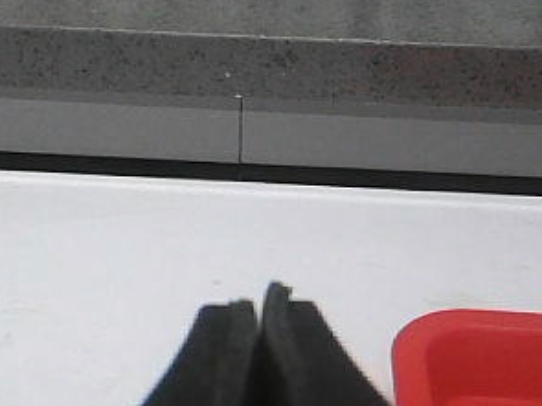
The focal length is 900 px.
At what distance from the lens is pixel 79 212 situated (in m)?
0.533

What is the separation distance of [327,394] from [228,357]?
1.7 centimetres

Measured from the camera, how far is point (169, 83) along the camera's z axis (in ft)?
1.776

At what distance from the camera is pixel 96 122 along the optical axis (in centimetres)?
56.4

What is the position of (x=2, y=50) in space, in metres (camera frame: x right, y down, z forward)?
(-0.162, -0.092, 0.537)

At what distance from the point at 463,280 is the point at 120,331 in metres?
0.181

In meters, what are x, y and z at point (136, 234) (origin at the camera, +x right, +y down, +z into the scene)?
(-0.076, 0.018, 0.512)

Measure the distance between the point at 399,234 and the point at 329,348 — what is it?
1.373 feet

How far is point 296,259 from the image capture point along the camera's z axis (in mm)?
493

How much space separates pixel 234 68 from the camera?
1.753 feet

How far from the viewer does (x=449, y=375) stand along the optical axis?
1.279ft

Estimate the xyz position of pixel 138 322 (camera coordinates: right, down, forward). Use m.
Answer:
(-0.064, 0.058, 0.439)

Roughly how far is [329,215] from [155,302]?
132 mm

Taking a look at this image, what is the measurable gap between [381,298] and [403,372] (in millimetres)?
100

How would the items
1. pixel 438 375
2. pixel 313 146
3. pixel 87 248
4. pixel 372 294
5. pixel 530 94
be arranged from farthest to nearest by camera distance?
pixel 313 146
pixel 530 94
pixel 87 248
pixel 372 294
pixel 438 375

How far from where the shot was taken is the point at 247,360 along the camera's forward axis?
108 mm

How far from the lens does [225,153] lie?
57.1 cm

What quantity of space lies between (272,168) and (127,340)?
19.0 cm

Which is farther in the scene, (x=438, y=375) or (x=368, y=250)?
(x=368, y=250)

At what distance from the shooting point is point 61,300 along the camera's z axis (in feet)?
1.484

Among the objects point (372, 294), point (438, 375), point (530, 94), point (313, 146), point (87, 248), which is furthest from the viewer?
point (313, 146)

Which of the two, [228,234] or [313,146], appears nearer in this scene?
[228,234]
